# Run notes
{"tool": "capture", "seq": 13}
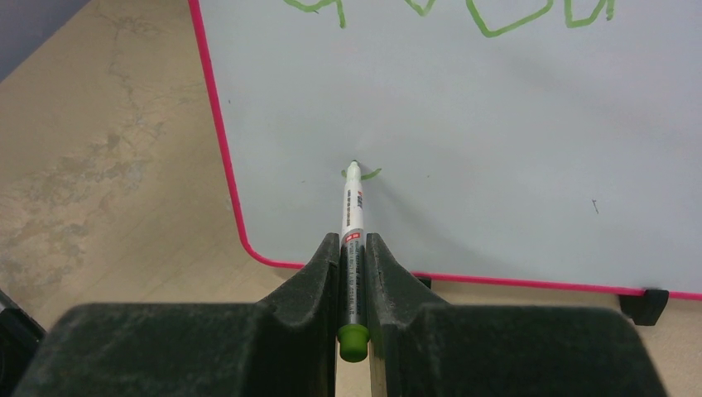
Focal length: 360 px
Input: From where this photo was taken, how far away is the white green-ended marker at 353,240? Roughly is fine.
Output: Approximately 141 millimetres
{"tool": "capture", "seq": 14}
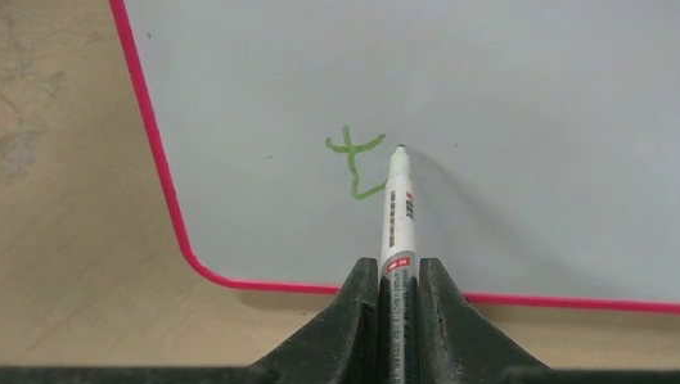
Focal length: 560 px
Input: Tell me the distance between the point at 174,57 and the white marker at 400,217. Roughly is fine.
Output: Approximately 123 millimetres
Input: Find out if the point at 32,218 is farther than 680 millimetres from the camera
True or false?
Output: False
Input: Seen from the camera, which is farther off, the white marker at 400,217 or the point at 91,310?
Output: The point at 91,310
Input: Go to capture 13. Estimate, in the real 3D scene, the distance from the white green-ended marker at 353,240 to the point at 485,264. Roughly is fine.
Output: Approximately 145 millimetres
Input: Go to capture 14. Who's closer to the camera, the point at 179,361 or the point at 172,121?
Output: The point at 172,121
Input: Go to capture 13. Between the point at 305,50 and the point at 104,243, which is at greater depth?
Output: The point at 104,243
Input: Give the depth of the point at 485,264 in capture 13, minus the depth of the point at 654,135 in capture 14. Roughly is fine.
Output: 46 millimetres
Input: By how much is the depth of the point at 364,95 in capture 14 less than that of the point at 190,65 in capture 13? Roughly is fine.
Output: 170 millimetres
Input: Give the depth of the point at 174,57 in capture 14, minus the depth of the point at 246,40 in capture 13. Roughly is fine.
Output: 38 millimetres
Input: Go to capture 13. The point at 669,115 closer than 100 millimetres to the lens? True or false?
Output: False
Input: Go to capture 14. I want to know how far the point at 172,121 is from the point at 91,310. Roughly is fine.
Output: Approximately 146 millimetres
